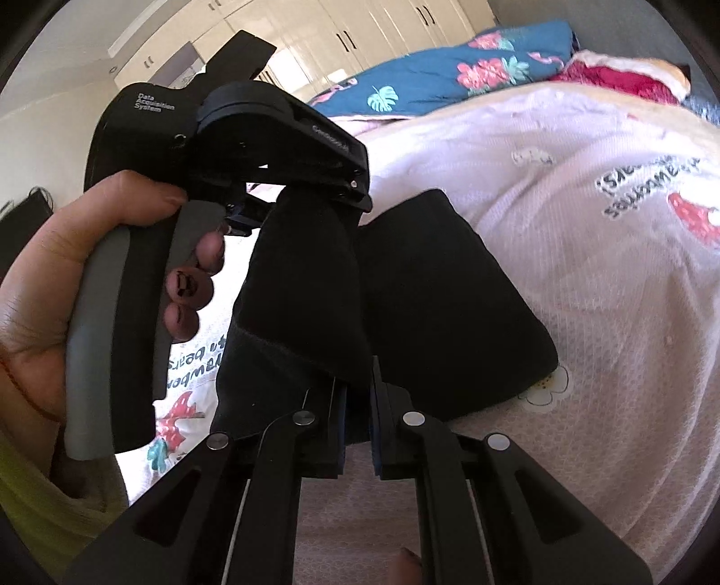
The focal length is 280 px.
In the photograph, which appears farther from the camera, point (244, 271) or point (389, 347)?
point (244, 271)

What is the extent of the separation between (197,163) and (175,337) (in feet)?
0.215

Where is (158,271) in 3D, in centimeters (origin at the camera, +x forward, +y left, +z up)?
(8.2, 7.3, 0.9)

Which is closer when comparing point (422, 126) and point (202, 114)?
point (202, 114)

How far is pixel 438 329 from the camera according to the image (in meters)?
0.152

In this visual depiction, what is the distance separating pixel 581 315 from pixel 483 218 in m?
0.137

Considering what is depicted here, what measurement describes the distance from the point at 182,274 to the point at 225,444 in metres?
0.062

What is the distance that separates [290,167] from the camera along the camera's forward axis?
107 mm

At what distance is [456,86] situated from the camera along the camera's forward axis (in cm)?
68.0

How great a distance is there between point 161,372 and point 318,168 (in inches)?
4.18

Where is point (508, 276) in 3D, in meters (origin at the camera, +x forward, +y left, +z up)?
(0.173, -0.106, 0.014)

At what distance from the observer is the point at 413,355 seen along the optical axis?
149 millimetres

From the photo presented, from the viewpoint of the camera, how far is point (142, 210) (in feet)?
0.242

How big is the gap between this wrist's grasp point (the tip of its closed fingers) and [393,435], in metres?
0.056

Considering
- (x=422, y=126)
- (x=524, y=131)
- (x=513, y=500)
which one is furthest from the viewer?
(x=422, y=126)

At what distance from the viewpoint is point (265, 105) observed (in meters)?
0.077

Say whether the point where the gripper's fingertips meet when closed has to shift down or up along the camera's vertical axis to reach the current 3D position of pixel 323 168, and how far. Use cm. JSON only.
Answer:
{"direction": "up", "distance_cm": 9.4}

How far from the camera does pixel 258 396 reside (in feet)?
0.496

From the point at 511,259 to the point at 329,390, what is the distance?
166 millimetres

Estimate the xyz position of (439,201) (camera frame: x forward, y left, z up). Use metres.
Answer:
(0.238, -0.076, 0.087)

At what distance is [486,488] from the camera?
0.055 m

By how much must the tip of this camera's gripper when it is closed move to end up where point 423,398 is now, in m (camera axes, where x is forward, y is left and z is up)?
(0.001, -0.032, -0.015)

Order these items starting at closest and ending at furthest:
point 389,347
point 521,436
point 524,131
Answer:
1. point 521,436
2. point 389,347
3. point 524,131

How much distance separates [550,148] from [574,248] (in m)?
0.218

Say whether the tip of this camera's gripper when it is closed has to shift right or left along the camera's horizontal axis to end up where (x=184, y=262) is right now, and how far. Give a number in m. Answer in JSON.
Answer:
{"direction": "left", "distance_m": 0.068}

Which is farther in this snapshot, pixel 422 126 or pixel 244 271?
pixel 422 126

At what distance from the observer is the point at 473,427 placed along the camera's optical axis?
11.5 cm
